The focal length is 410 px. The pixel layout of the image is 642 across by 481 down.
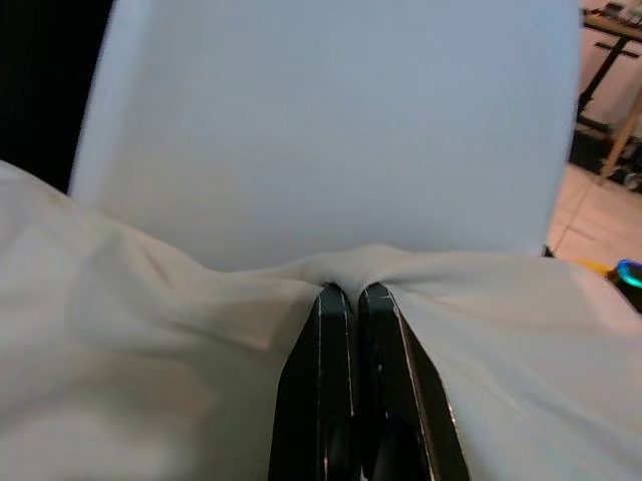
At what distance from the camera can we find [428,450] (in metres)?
0.06

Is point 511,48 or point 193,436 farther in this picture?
point 511,48

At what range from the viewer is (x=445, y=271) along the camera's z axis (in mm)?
130

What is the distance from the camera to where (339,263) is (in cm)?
11.1

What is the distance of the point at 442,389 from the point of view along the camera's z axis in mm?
73

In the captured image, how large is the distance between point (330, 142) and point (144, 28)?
0.371 feet

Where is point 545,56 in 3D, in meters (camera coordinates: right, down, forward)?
(0.148, -0.124, 0.279)

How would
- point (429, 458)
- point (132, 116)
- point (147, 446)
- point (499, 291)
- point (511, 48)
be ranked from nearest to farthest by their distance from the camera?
point (429, 458), point (147, 446), point (499, 291), point (132, 116), point (511, 48)

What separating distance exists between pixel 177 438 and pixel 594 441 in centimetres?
10.6

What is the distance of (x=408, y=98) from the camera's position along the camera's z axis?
25.5 centimetres

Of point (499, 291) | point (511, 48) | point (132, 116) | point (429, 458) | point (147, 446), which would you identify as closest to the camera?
point (429, 458)

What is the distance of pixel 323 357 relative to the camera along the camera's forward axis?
0.251 ft

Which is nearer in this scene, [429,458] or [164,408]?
[429,458]

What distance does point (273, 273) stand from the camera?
121 millimetres

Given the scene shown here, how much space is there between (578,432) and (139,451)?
11.0 cm

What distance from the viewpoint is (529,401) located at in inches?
4.43

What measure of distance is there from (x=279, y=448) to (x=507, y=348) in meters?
0.09

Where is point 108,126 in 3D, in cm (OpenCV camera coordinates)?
(-11.2, -5.8, 21.2)

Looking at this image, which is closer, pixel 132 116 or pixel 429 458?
pixel 429 458

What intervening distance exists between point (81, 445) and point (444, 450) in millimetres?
77

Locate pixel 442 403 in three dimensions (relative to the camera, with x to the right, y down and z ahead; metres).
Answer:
(0.020, 0.028, 0.070)

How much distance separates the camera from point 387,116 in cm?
25.4

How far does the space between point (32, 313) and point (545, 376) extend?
147 mm
